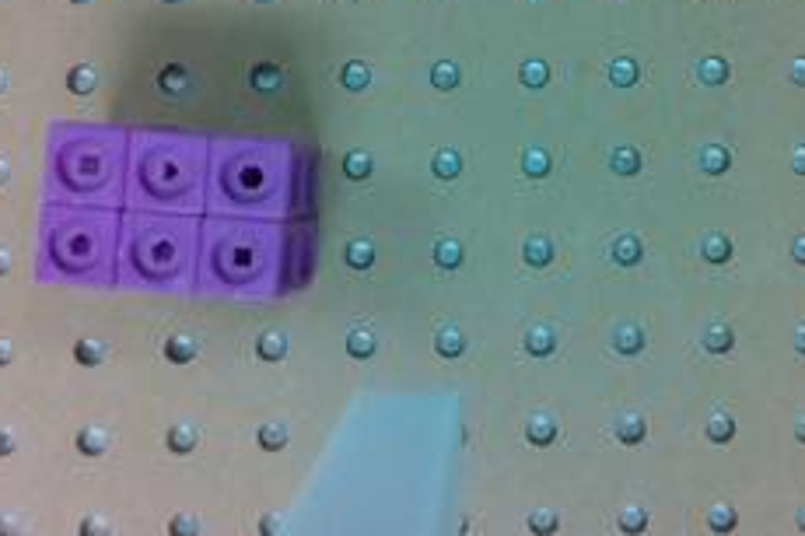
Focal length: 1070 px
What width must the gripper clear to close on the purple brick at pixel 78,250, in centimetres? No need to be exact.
around 2 centimetres

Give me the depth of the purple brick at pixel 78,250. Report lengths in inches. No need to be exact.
around 11 inches

